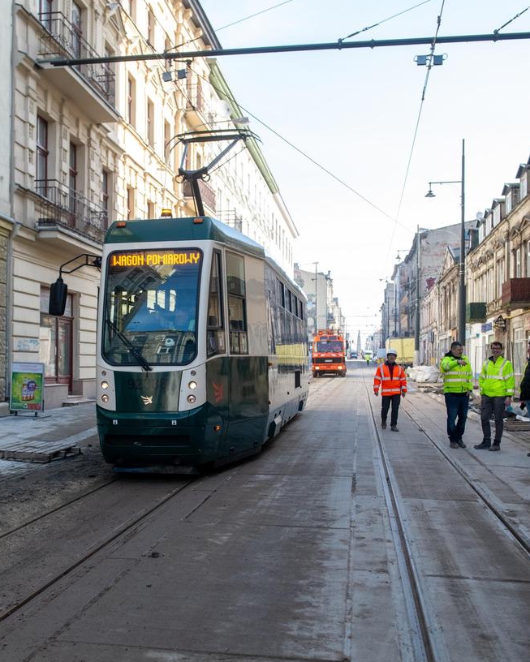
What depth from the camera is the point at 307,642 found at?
3.93m

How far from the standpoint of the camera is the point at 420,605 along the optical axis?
4.51 meters

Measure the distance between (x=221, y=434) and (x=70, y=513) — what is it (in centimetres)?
227

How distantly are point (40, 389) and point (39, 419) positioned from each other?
0.66 meters

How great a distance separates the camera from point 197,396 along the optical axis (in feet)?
27.3

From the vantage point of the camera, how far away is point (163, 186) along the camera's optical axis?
90.0 ft

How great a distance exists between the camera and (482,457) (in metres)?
11.0

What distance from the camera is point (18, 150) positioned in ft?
52.7

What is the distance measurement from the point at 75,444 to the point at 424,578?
26.5ft

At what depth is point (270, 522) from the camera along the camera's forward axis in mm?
6680

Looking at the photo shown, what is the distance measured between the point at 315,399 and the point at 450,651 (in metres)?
21.5

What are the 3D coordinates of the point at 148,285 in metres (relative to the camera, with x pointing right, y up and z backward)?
(-1.45, 0.56, -8.74)

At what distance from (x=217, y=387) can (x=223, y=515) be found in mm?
2040

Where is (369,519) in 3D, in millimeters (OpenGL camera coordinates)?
(1013, -1826, -6800)

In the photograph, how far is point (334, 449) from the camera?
1184 centimetres

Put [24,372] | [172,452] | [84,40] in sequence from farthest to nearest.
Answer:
[84,40] → [24,372] → [172,452]

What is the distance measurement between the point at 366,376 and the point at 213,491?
45.8 m

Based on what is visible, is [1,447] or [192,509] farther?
[1,447]

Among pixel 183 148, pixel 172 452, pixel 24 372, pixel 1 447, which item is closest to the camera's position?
pixel 172 452

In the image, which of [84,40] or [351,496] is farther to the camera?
[84,40]

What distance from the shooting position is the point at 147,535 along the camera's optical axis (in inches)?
244

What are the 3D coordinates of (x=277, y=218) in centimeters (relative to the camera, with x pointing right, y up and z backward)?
(110, 1017, -6356)

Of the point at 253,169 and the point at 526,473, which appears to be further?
the point at 253,169
